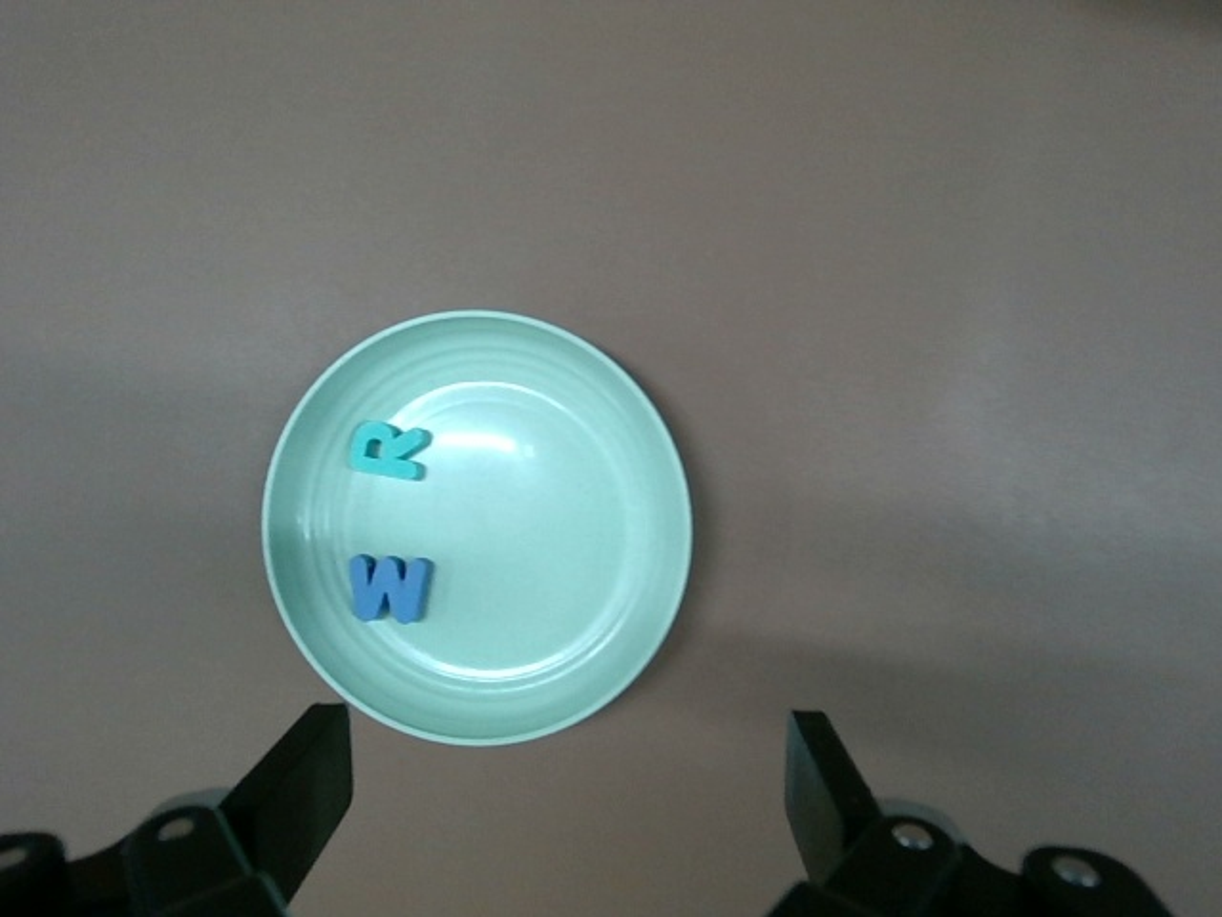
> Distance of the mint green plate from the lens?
Looks like 357 mm.
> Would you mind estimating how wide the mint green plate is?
Close to 199 mm.
